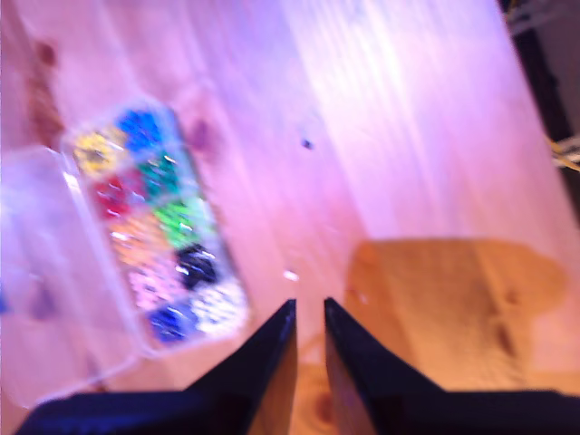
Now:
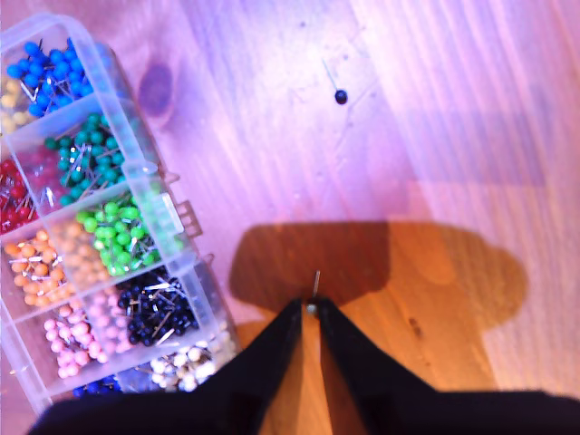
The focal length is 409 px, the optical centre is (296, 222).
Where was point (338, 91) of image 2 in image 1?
[306, 142]
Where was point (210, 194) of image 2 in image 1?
[229, 200]
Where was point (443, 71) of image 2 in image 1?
[369, 132]
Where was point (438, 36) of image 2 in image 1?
[366, 111]
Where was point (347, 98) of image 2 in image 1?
[311, 146]
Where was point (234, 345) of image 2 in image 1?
[241, 294]
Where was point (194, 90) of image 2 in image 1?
[222, 137]
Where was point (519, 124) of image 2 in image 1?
[415, 167]
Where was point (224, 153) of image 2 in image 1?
[238, 176]
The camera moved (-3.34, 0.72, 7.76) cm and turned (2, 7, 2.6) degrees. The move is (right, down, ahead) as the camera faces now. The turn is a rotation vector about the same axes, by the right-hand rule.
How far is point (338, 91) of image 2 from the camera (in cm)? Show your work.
Same point in image 1: (306, 142)
Lens distortion: small
With the camera's turn undone = (306, 142) rotated by (-2, -7, -2.6) degrees = (253, 157)
Shift in x = 253 - 338 = -85 px
Pixels from centre = 253 - 296 = -43 px
Depth = (focal length * move right - pixels from centre * move ahead) / shift = (409 * (-3.34) - (-43) * 7.76) / (-85) = (-1366.06 - (-333.68)) / (-85) = -1032.38 / (-85) = 12.1 cm
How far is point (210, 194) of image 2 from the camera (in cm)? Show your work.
Same point in image 1: (229, 200)
Lens distortion: small
With the camera's turn undone = (229, 200) rotated by (-2, -7, -2.6) degrees = (176, 218)
Shift in x = 176 - 210 = -34 px
Pixels from centre = 176 - 296 = -120 px
Depth = (focal length * move right - pixels from centre * move ahead) / shift = (409 * (-3.34) - (-120) * 7.76) / (-34) = (-1366.06 - (-931.2)) / (-34) = -434.86 / (-34) = 12.8 cm
